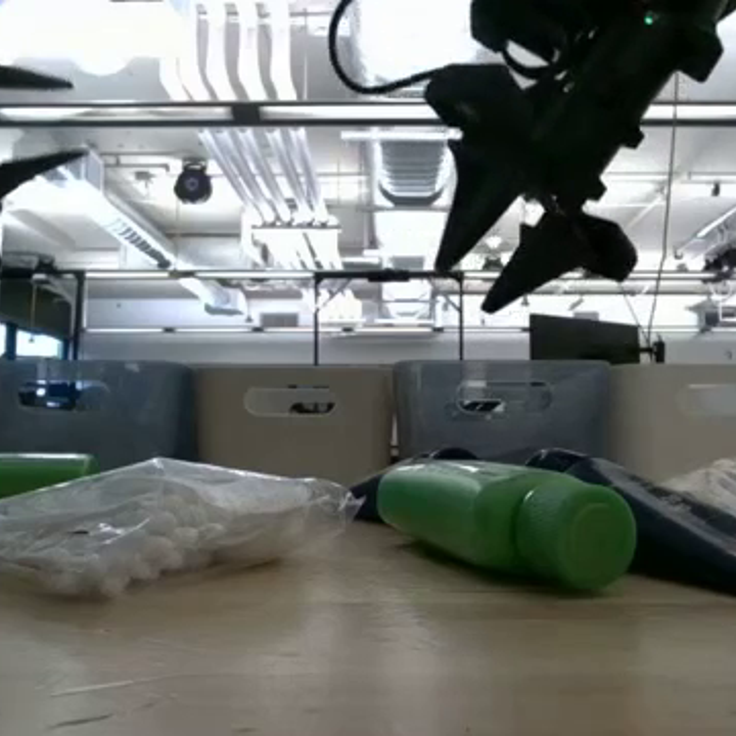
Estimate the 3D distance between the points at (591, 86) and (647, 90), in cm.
3.7
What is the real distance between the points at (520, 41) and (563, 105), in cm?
6.8
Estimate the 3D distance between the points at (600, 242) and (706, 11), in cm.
15.5
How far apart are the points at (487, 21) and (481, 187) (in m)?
0.13
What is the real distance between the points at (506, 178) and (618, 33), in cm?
12.0
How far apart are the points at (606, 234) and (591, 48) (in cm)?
11.5
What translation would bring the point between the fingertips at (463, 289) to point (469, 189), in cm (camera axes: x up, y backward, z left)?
5.8, 2.2, -0.2
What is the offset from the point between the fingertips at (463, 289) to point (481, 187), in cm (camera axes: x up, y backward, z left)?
5.8, 2.8, -0.8
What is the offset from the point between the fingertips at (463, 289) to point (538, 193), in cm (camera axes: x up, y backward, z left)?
6.1, 0.2, -4.8
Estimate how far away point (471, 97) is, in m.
0.35
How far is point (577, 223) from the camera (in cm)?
45.1
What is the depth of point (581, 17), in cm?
41.4
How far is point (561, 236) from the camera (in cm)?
43.8
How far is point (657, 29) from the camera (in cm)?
39.7
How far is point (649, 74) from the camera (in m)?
0.40
